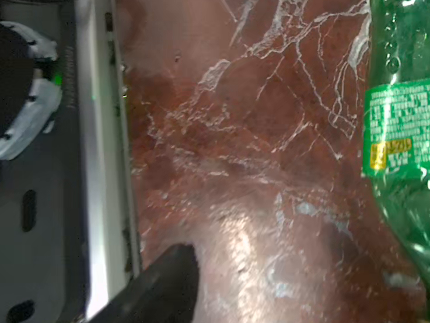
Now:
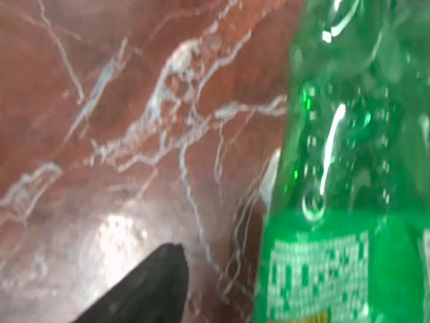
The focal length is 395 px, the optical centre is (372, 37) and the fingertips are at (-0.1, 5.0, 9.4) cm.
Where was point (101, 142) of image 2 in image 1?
[249, 45]
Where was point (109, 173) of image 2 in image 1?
[257, 61]
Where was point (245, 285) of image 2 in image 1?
[346, 117]
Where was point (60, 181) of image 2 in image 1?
[230, 67]
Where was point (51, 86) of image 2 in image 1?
[218, 18]
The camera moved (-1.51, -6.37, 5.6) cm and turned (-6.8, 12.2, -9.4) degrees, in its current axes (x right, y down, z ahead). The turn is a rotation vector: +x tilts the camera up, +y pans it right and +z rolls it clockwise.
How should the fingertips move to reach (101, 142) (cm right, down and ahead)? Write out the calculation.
Same point in image 1: (249, 45)
Lens distortion: small
Without the rotation = (249, 45) rotated by (6.8, -12.2, 9.4) degrees = (152, -33)
Shift in y = -33 − 142 = -175 px
Pixels from centre = -33 − 37 = -70 px
Depth = (focal length × move down − pixels from centre × move ahead) ÷ shift = (395 × (-6.37) − (-70) × 5.6) ÷ (-175) = (-2516.15 − (-392)) ÷ (-175) = -2124.15 ÷ (-175) = 12.1 cm
Right of the camera ≈ -8.3 cm
Down from the camera ≈ 3.0 cm
Offset = (right, down, depth) − fingertips = (-8.3, 3.0, 12.1) − (-0.1, 5.0, 9.4) = (-8.2, -2.0, 2.7) cm
Between the fingers? no
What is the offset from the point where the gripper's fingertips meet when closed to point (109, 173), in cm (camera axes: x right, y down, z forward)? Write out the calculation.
Same point in image 1: (257, 61)
Lens distortion: small
Without the rotation = (257, 61) rotated by (6.8, -12.2, 9.4) degrees = (159, -14)
Shift in y = -14 − 173 = -187 px
Pixels from centre = -14 − 37 = -51 px
Depth = (focal length × move down − pixels from centre × move ahead) ÷ shift = (395 × (-6.37) − (-51) × 5.6) ÷ (-187) = (-2516.15 − (-285.6)) ÷ (-187) = -2230.55 ÷ (-187) = 11.9 cm
Right of the camera ≈ -7.9 cm
Down from the camera ≈ 3.8 cm
Offset = (right, down, depth) − fingertips = (-7.9, 3.8, 11.9) − (-0.1, 5.0, 9.4) = (-7.8, -1.2, 2.5) cm
Between the fingers? no
